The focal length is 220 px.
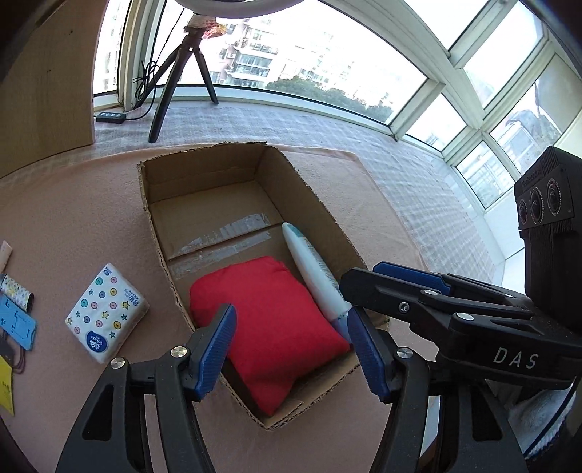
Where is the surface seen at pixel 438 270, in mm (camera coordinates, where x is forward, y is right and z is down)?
(418, 322, 49)

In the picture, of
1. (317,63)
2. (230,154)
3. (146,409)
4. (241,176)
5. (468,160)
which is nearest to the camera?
(146,409)

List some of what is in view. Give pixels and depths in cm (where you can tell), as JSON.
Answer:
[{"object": "box", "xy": [283, 188], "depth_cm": 27.6}, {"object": "worktop", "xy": [73, 218]}]

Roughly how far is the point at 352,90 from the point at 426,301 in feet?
2.349

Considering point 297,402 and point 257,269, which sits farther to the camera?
point 257,269

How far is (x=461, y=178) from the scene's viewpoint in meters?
1.126

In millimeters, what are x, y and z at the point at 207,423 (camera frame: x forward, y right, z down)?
(144, -77, 157)

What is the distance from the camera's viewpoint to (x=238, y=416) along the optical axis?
0.524ft

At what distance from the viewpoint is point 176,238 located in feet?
0.711

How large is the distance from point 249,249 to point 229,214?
0.166 ft

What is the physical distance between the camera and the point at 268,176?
0.945 feet

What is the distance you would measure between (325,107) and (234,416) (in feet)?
2.363

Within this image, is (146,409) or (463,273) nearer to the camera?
(146,409)

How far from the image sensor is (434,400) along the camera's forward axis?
245 millimetres

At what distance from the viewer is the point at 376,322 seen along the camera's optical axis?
0.723 ft

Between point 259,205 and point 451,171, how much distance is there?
141.1 centimetres

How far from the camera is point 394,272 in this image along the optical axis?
5.87 inches

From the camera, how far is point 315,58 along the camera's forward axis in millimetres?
428
